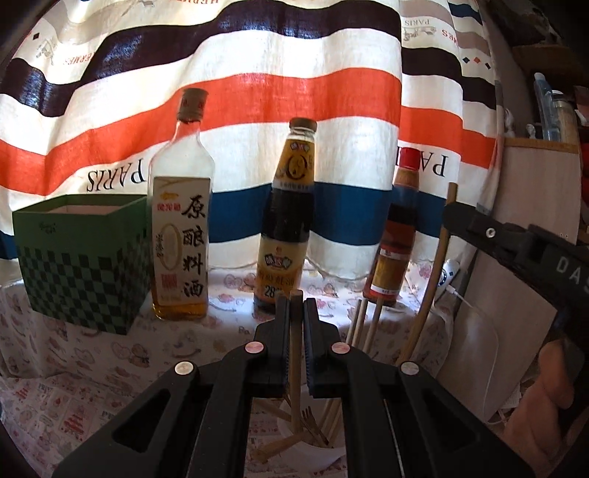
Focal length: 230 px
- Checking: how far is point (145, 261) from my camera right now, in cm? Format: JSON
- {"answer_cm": 24.4}
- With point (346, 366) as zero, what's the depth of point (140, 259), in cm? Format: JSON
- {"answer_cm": 15.7}
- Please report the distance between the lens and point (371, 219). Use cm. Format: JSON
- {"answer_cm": 23.9}
